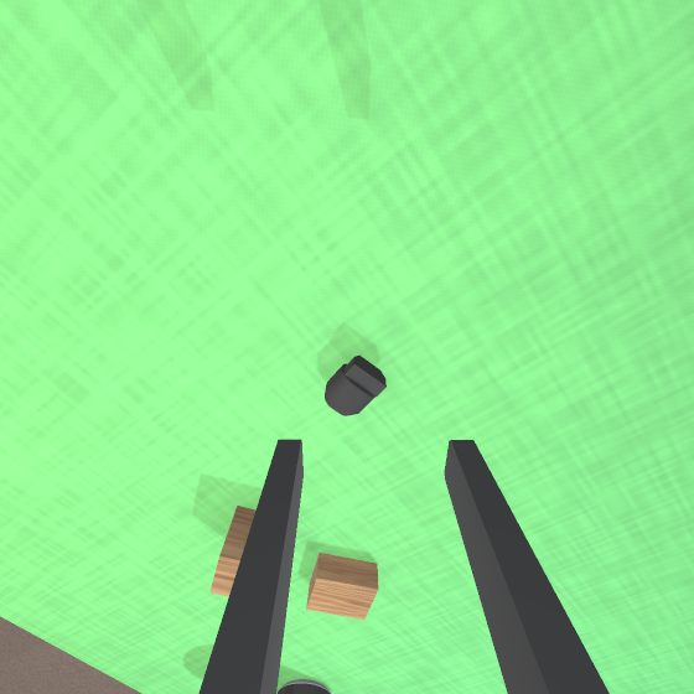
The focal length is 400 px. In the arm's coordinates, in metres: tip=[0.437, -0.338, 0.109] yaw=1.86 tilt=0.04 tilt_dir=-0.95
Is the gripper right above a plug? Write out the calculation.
Plug: at (353, 387)
Going straight down, the gripper lands at: (369, 333)
Offset right in the picture ≈ -0.008 m
Offset up in the picture ≈ -0.022 m
Picture right, in the arm's axes = (cos(yaw), sin(yaw)) = (cos(1.86), sin(1.86)) = (-0.285, 0.958)
Picture up, in the arm's axes = (-sin(yaw), cos(yaw)) = (-0.958, -0.285)
Move = offset right × picture right + offset up × picture up = -0.008 × (-0.285, 0.958) + (-0.022) × (-0.958, -0.285) = (0.023, -0.001) m
New position = tip + move = (0.437, -0.338) + (0.023, -0.001) = (0.460, -0.339) m
Length of the move = √(0.023² + (-0.001)²) = 0.023 m
Lined up (within 0.02 m)? 0.023 ≥ 0.02, so no
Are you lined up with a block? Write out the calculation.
Block: at (342, 586)
Going straight down, the gripper lands at: (369, 333)
Offset right in the picture ≈ -0.013 m
Offset up in the picture ≈ -0.186 m
Picture right, in the arm's axes = (cos(yaw), sin(yaw)) = (cos(1.86), sin(1.86)) = (-0.285, 0.958)
Picture up, in the arm's axes = (-sin(yaw), cos(yaw)) = (-0.958, -0.285)
Move = offset right × picture right + offset up × picture up = -0.013 × (-0.285, 0.958) + (-0.186) × (-0.958, -0.285) = (0.182, 0.041) m
New position = tip + move = (0.437, -0.338) + (0.182, 0.041) = (0.619, -0.297) m
Length of the move = √(0.182² + 0.041²) = 0.187 m
Lined up (within 0.02 m)? 0.187 ≥ 0.02, so no
